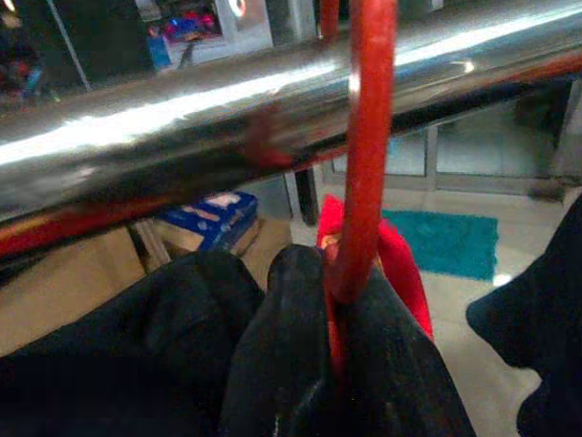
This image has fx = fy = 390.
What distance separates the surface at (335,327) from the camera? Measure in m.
About 0.067 m.
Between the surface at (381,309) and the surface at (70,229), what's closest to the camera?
The surface at (381,309).
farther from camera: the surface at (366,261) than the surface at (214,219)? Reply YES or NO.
NO.
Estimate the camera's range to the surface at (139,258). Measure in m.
About 0.867 m.
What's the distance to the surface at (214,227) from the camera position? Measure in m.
About 0.967 m.
